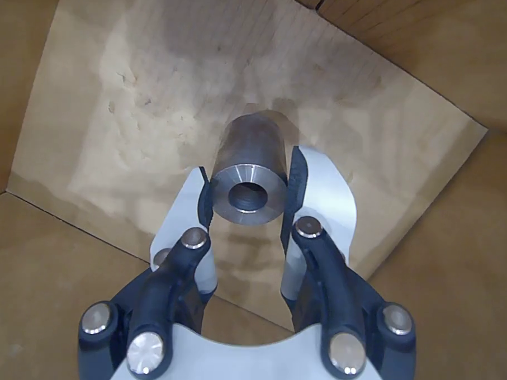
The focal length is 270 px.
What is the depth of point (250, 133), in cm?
13.9
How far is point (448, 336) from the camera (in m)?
0.140
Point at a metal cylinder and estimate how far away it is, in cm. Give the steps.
Pixel: (249, 180)
Edge pixels: (213, 169), (285, 169)
Span in the image = 285 − 213 = 72 px
True span ≈ 3.1 cm
Depth = focal length × true span / span in the image = 270 × 3.1 / 72 = 11.6 cm
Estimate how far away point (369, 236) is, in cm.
20.4
